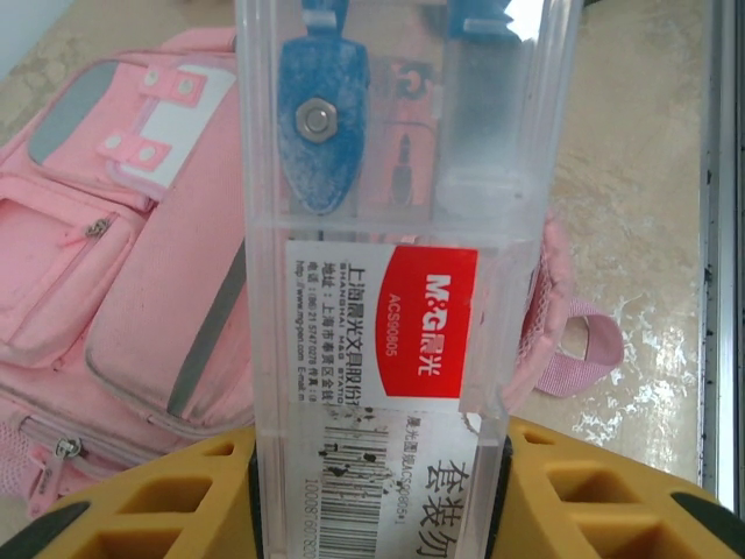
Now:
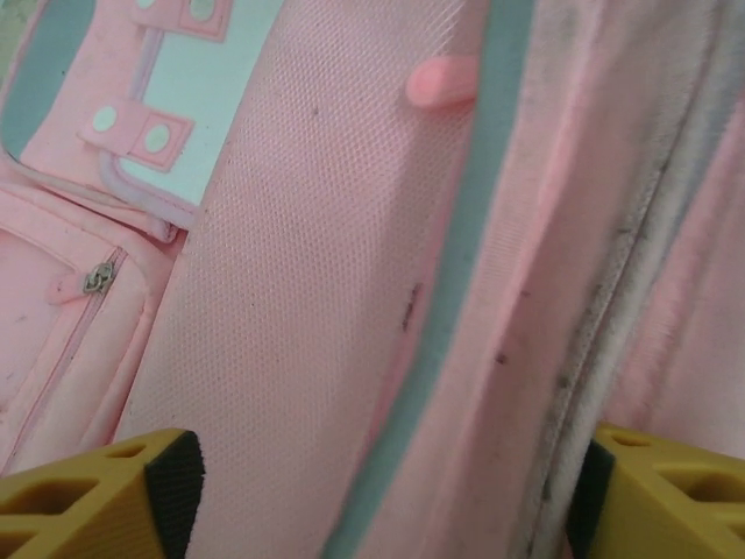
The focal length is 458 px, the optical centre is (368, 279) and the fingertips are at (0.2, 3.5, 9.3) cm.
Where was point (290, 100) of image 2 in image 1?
[230, 135]
